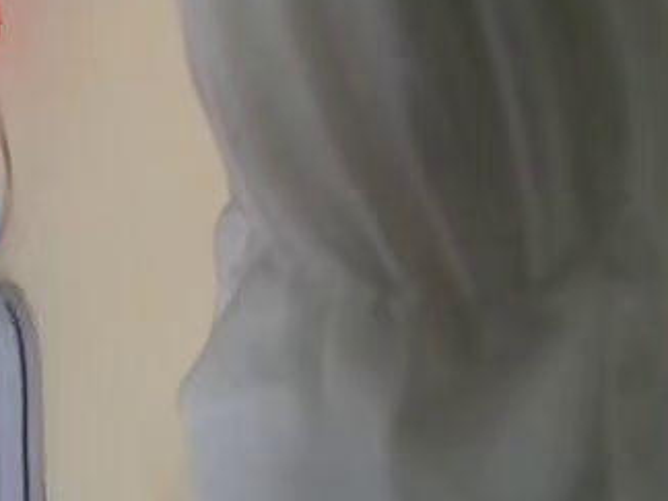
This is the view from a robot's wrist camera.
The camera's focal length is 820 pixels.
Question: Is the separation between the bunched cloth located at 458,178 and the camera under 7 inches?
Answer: yes

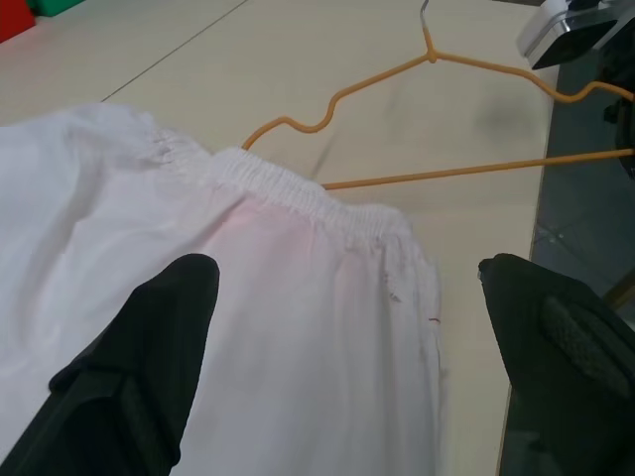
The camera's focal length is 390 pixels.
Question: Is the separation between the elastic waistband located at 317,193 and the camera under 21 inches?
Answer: yes

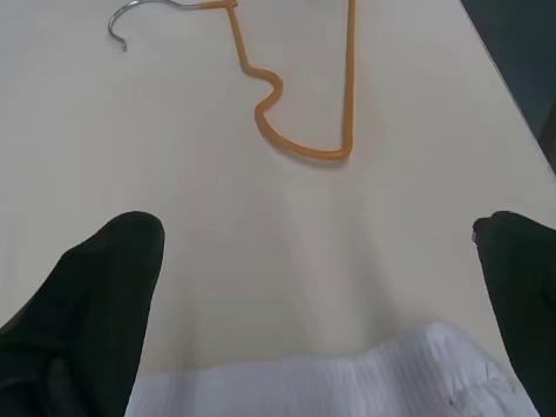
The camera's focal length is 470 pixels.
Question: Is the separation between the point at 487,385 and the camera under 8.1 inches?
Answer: yes

